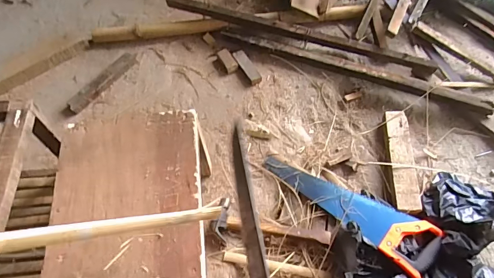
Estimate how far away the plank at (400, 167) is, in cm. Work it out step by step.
Edges: (394, 110), (409, 211)
Actual span ≈ 24.5 cm
Span in the image = √((409 - 394)² + (211 - 110)²) = 102 px
Focal length ≈ 370 px
Depth = focal length × actual span / span in the image = 370 × 24.5 / 102 = 88.9 cm
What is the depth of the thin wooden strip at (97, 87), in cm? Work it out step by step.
Edges: (67, 113), (136, 53)
Actual span ≈ 23.4 cm
Span in the image = √((136 - 67)² + (113 - 53)²) = 91 px
Depth = focal length × actual span / span in the image = 370 × 23.4 / 91 = 95.1 cm
